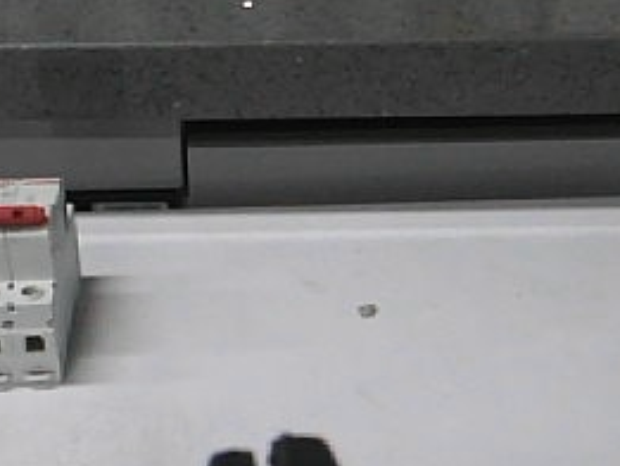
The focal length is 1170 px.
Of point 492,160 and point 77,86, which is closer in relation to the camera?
point 77,86

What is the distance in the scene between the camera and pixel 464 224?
58.7 centimetres

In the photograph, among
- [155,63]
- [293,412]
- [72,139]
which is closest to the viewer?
[293,412]

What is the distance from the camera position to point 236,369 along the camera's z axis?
49.0cm

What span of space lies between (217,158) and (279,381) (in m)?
0.147

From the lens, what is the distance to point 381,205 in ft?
1.973

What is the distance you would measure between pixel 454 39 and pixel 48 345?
0.750ft

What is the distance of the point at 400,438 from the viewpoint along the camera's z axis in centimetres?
45.6

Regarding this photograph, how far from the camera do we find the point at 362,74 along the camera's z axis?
1.782 ft

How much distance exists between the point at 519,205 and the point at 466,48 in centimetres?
10.1

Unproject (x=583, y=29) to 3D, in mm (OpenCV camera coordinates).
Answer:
(125, -94, 545)

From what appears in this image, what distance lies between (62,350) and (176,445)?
0.219 feet

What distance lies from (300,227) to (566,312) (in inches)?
5.39

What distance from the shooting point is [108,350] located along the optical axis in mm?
499

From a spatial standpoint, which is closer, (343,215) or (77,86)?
(77,86)

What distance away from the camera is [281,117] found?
0.592 m

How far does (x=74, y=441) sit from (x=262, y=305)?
11.4 centimetres

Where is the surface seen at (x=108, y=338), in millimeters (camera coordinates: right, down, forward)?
(-88, 46, 507)

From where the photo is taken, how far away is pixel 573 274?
551 mm

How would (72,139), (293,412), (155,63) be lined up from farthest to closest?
(72,139) > (155,63) > (293,412)

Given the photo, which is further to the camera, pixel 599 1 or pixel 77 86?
pixel 599 1

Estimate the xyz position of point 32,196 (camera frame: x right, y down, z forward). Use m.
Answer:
(-0.113, -0.015, 0.472)

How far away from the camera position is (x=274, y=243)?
57.1cm
